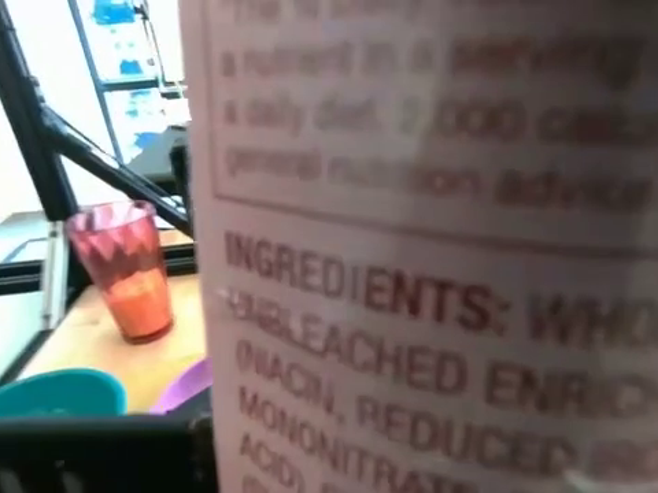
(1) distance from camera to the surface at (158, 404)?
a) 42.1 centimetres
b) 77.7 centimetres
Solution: a
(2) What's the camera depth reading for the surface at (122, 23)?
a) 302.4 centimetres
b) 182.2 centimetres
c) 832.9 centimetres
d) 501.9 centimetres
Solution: a
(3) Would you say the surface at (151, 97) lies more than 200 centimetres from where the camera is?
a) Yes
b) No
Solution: a
